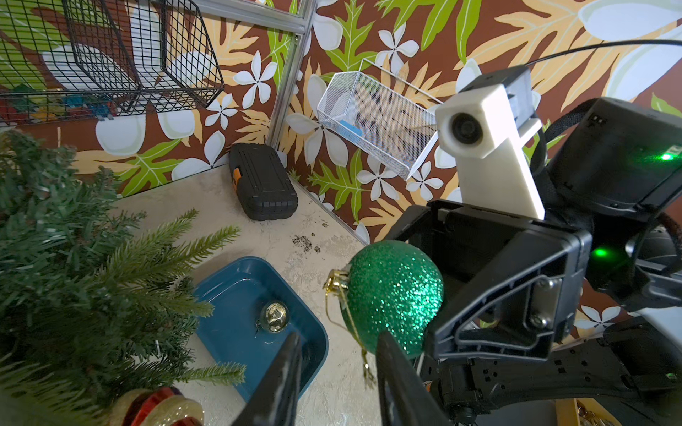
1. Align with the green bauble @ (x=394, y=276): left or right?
right
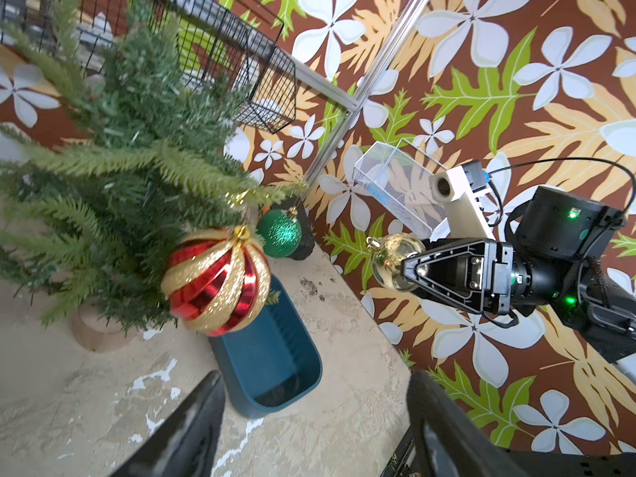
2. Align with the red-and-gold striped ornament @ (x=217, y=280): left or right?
left
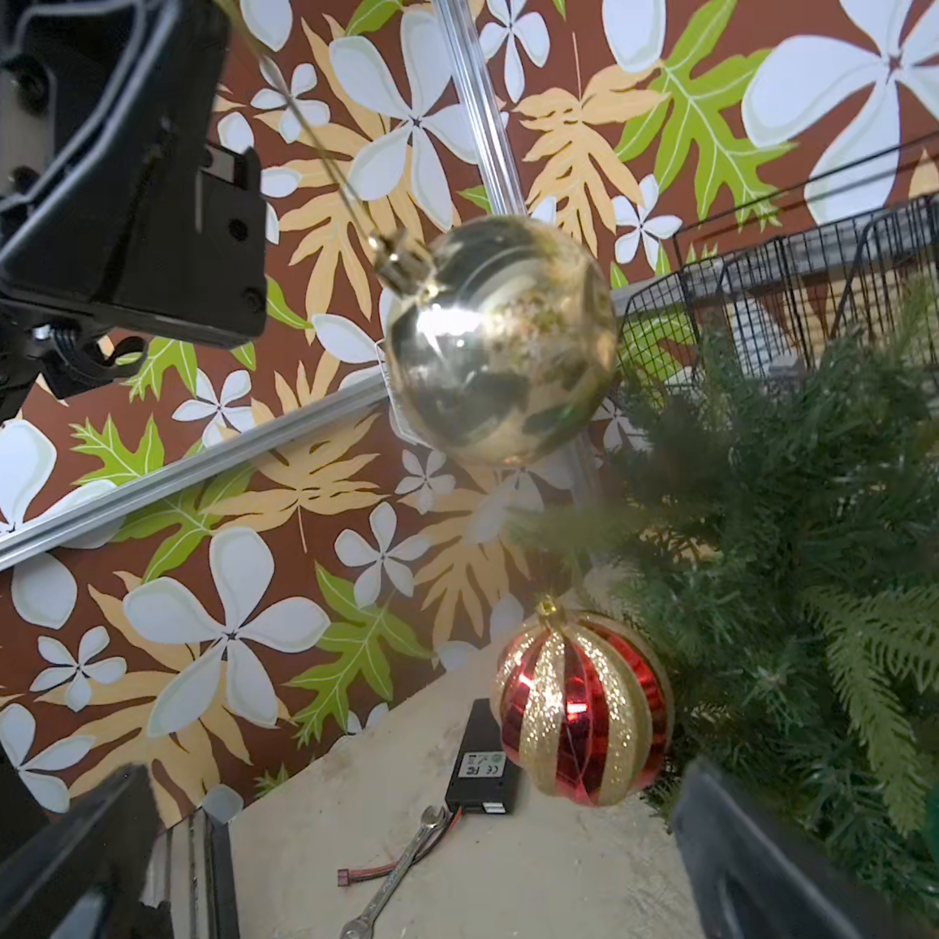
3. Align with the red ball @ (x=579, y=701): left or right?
right
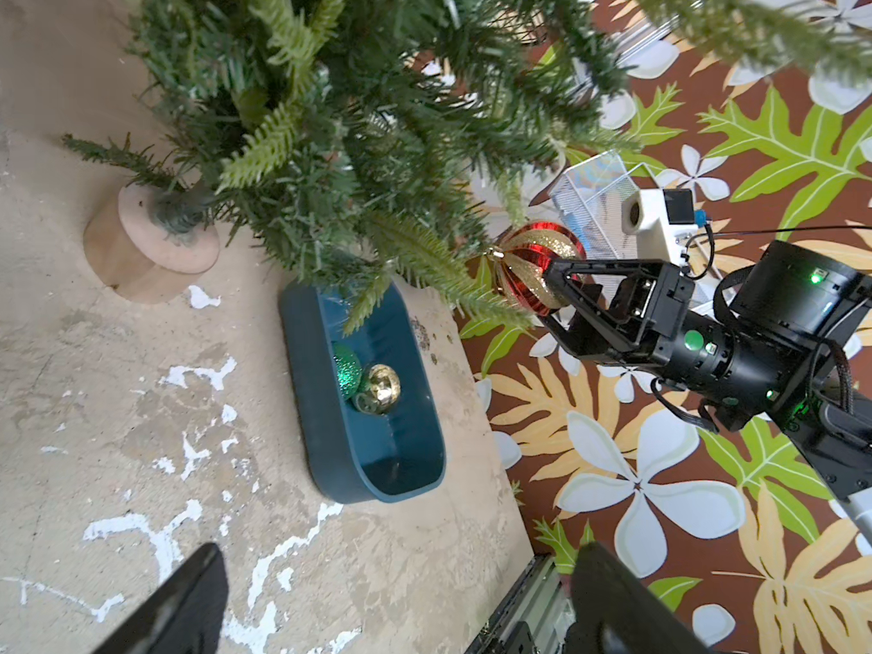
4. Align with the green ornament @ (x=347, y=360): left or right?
left
